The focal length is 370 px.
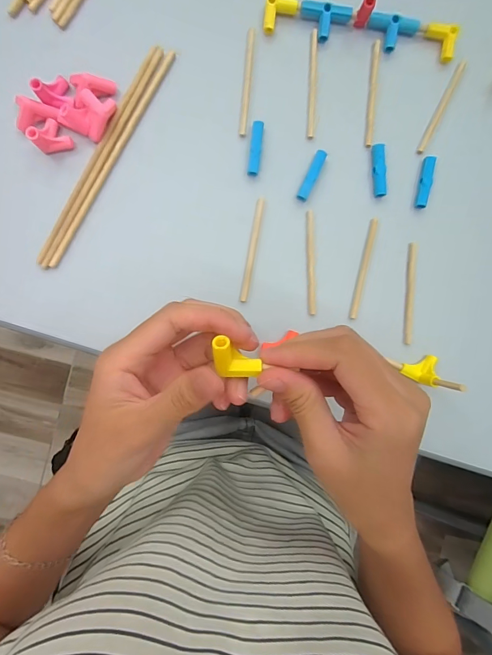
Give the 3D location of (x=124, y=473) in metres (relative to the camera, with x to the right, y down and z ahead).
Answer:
(-0.067, 0.080, 0.203)

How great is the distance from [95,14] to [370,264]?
0.30 metres

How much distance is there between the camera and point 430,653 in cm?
27.8

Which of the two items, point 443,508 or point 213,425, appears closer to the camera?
point 213,425

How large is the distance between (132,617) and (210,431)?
28.4 centimetres

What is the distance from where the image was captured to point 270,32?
12.27 inches

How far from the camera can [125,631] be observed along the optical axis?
0.599ft

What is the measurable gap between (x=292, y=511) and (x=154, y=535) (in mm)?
151

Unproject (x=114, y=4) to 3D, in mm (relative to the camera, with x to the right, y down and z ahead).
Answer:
(-107, -262, 310)

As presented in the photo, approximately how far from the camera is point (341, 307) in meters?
0.32

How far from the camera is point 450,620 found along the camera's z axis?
0.30 m

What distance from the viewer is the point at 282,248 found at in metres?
0.32

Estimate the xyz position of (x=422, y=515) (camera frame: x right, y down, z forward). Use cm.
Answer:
(53.8, 57.4, 111.2)

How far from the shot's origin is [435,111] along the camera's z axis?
1.058 ft

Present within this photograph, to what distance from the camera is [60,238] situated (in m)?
0.30

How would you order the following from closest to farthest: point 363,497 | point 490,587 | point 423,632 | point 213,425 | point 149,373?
point 363,497 → point 149,373 → point 423,632 → point 213,425 → point 490,587

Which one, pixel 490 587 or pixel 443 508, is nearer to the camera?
pixel 490 587

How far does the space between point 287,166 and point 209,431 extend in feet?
1.06

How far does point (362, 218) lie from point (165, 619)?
1.026ft

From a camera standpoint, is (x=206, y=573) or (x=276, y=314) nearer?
(x=206, y=573)

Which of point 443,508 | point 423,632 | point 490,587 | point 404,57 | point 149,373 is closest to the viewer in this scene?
point 149,373

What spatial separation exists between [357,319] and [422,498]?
1021mm

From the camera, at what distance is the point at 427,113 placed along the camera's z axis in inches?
12.70
